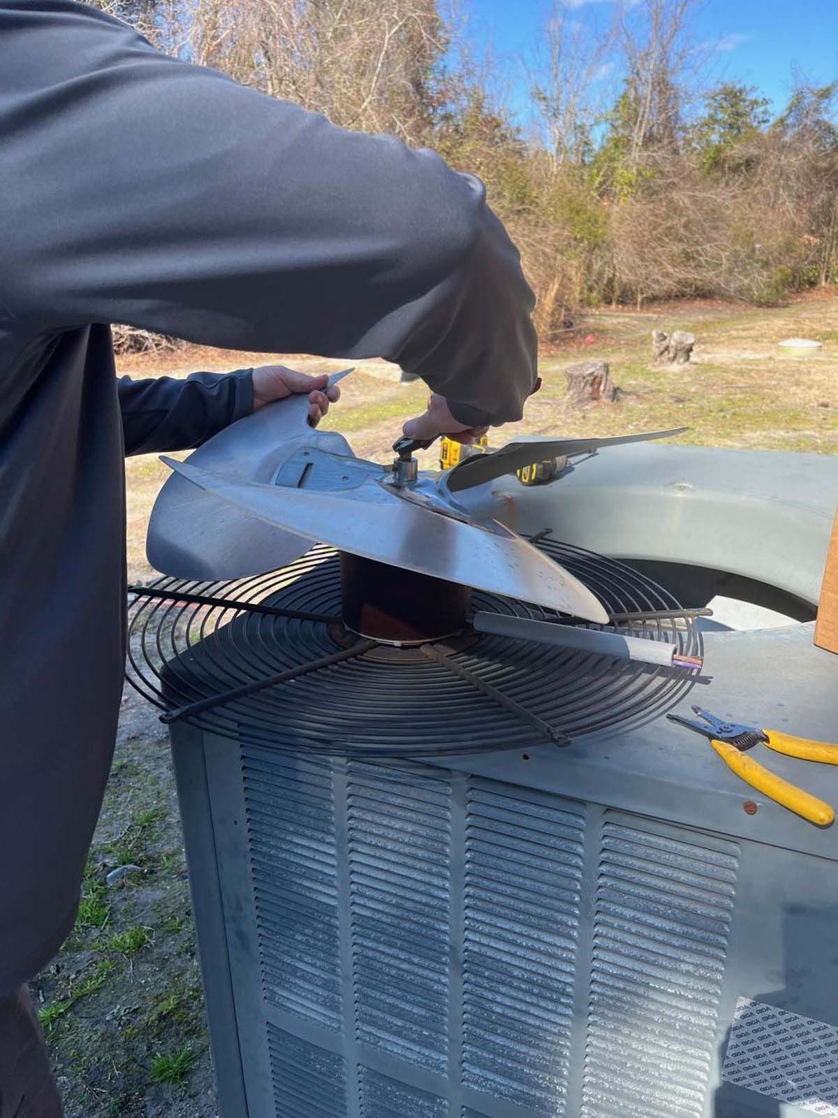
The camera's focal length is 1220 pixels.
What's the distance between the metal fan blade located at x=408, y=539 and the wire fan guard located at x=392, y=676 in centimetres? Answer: 24.7 cm.
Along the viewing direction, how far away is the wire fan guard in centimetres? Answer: 130.5 cm.
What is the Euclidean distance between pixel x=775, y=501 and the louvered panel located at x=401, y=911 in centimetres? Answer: 83.4 cm.
